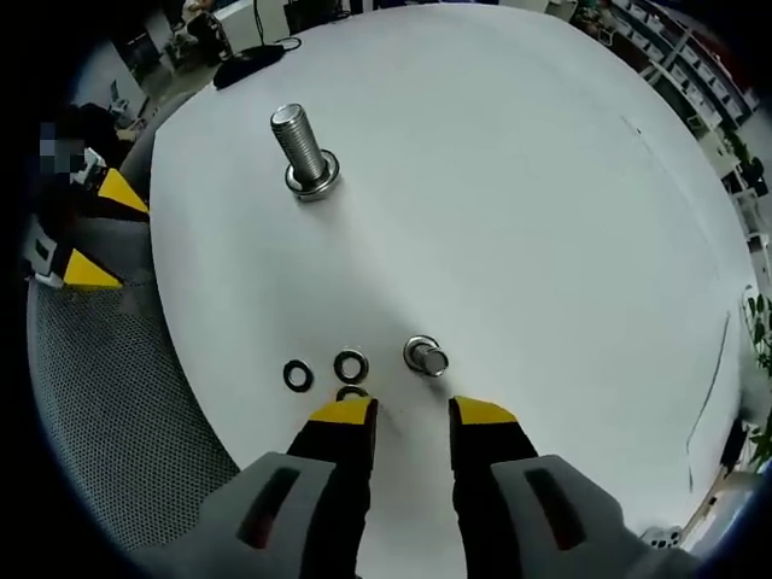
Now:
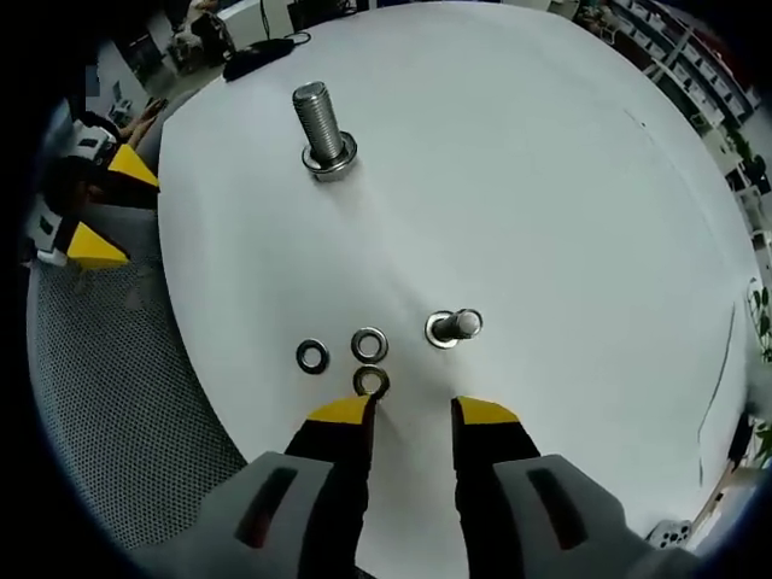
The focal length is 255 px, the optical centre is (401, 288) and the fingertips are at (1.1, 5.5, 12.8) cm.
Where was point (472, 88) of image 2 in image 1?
[462, 97]
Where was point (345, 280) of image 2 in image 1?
[328, 301]
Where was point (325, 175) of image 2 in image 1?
[308, 196]
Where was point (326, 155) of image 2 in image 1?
[308, 176]
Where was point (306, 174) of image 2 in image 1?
[290, 195]
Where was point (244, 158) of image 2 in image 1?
[231, 175]
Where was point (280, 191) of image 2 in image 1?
[265, 210]
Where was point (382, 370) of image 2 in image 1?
[363, 390]
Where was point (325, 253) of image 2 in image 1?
[309, 274]
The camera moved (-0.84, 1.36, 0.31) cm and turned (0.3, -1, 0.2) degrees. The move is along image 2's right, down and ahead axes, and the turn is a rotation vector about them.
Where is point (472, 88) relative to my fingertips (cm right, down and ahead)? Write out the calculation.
In image 1: (462, 97)
Lens distortion: too large to triangulate
Depth by eye ≈ 17.9 cm
Right of the camera ≈ 6.7 cm
Down from the camera ≈ -18.9 cm
From the fingertips = (right, down, depth) - fingertips = (6.7, -18.9, 17.9) - (1.1, 5.5, 12.8) = (5.6, -24.4, 5.1) cm
If I closed now, would that point be between the fingertips? no
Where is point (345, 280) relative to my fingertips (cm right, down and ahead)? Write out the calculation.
In image 1: (328, 301)
Lens distortion: small
With the camera's turn undone = (328, 301) rotated by (-0.3, 1, -0.2) degrees = (333, 303)
Parallax in y = 303 - 280 = 23 px
Pixels from centre = 303 - 288 = 15 px
Depth = (focal length * move down - pixels from centre * move ahead) / parallax = (255 * 1.36 - 15 * 0.31) / 23 = (346.8 - 4.65) / 23 = 342.15 / 23 = 14.9 cm
Right of the camera = (x - centre x) * depth / focal length = (345 - 401) * 14.9 / 255 = -3.3 cm
Down from the camera = (y - centre y) * depth / focal length = (280 - 288) * 14.9 / 255 = -0.5 cm
From the fingertips = (right, down, depth) - fingertips = (-3.3, -0.5, 14.9) - (1.1, 5.5, 12.8) = (-4.4, -6.0, 2.1) cm
If I closed now, would that point be between the fingertips? no
